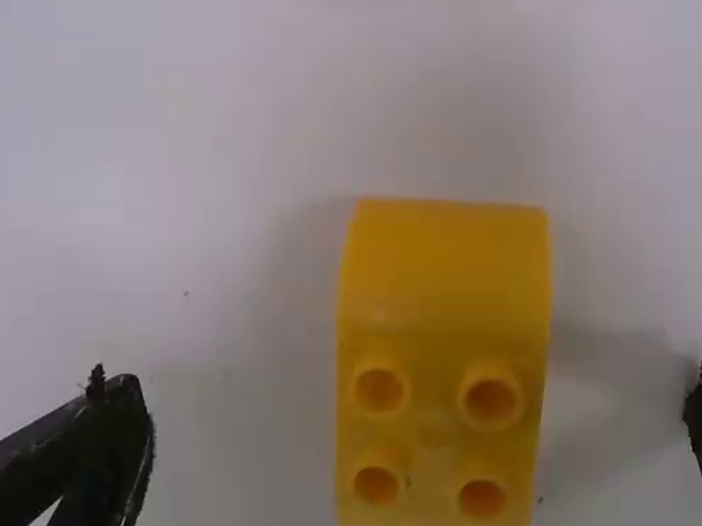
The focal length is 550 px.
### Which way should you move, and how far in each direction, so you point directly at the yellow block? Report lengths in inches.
0.2 in right and 0.7 in up, then it's aligned.

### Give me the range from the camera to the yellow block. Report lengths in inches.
About 3.1 in from the camera.

